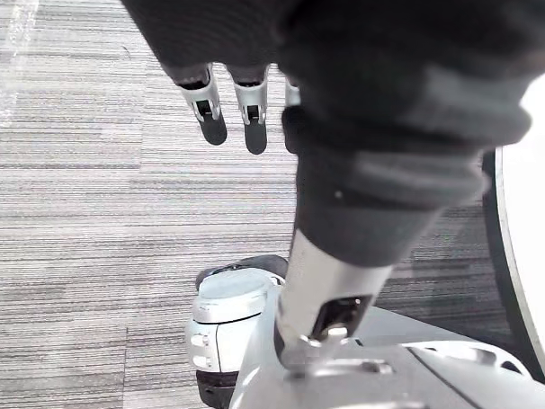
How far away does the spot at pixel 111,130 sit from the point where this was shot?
From the viewpoint of this photo, the spot at pixel 111,130 is 62.9 cm away.

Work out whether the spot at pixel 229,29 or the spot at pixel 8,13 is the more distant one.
From the camera's viewpoint, the farther of the spot at pixel 229,29 and the spot at pixel 8,13 is the spot at pixel 8,13.

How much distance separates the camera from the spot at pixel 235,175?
The camera depth at the spot at pixel 235,175 is 63.8 cm.

